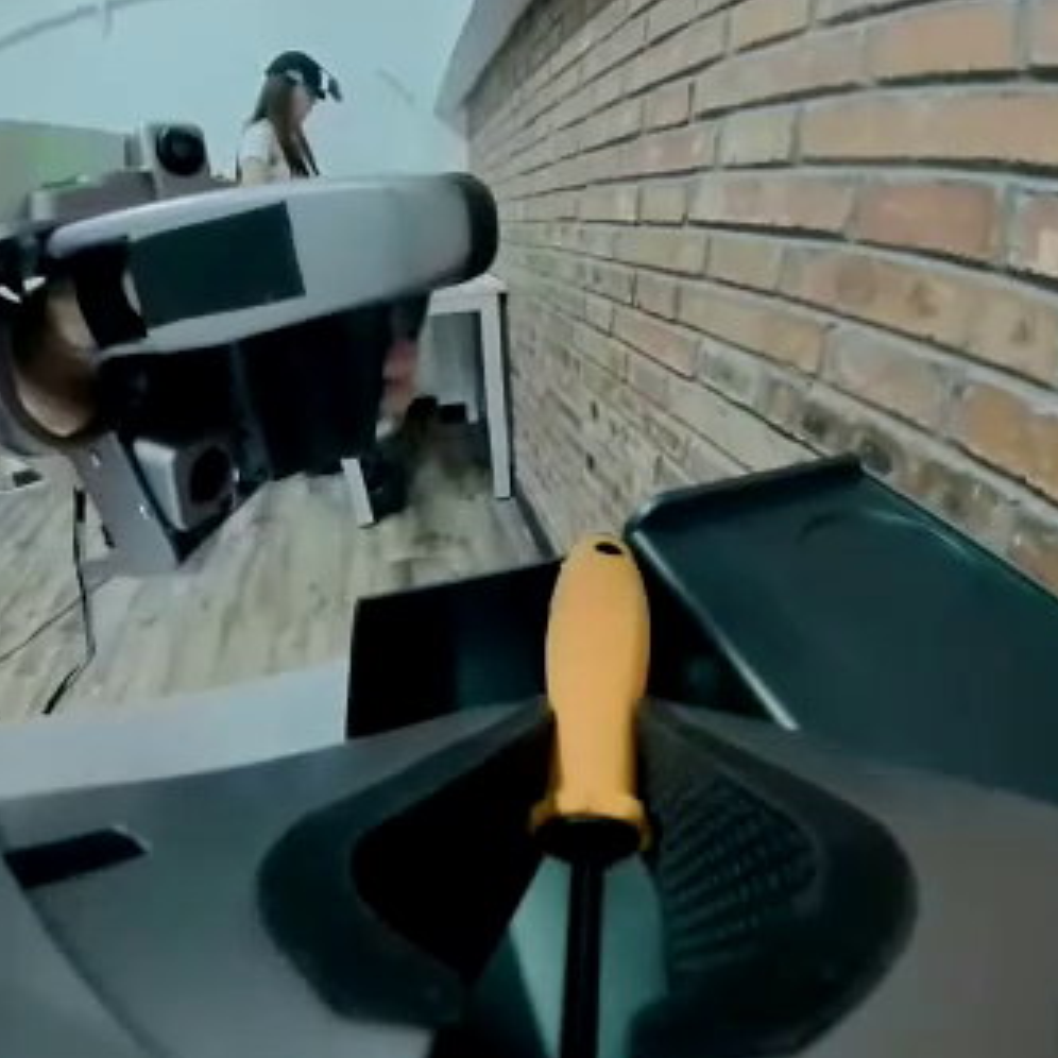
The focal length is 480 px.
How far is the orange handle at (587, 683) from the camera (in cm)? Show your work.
Real size ≈ 2.2 cm
Endpoints: (550, 681), (642, 688)
Size in pixels = √((642 - 550)² + (688 - 681)²) = 92 px
Distance from the camera = focal length · real size / size in pixels = 480 · 2.2 / 92 = 11.5 cm
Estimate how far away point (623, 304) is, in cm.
71.6
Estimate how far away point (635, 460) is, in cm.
76.3
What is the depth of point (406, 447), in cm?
205.9
